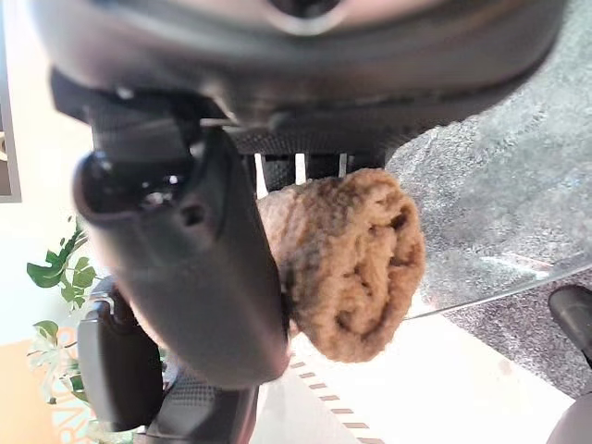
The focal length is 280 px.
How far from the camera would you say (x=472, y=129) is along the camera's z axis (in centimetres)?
51.6

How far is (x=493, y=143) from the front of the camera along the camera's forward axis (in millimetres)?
492

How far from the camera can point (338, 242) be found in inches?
3.03

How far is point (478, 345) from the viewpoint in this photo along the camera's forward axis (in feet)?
1.806

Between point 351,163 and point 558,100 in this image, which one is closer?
point 351,163

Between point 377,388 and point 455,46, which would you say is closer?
point 455,46

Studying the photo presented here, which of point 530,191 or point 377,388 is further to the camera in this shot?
point 377,388

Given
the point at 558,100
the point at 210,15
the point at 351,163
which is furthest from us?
the point at 558,100

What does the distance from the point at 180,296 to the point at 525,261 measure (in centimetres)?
59.2

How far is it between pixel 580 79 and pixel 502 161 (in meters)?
0.144

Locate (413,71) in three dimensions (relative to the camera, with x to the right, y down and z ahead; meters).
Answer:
(0.020, -0.026, 0.047)

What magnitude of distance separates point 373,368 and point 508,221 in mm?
520

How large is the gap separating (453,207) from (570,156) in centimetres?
18.2

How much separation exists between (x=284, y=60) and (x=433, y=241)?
2.057ft

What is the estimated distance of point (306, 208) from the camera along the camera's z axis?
0.296ft

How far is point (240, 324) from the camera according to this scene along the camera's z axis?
70 millimetres

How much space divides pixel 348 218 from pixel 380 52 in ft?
0.140

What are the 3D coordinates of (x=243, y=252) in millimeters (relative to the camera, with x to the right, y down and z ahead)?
(-12, 5, 64)

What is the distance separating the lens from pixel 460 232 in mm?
551

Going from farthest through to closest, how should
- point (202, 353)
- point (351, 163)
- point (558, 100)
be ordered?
point (558, 100), point (351, 163), point (202, 353)

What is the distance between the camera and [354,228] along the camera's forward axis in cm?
7.7

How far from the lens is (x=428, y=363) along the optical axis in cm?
63.6

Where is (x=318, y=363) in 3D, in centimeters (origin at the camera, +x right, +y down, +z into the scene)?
(8.2, 46.6, 97.4)
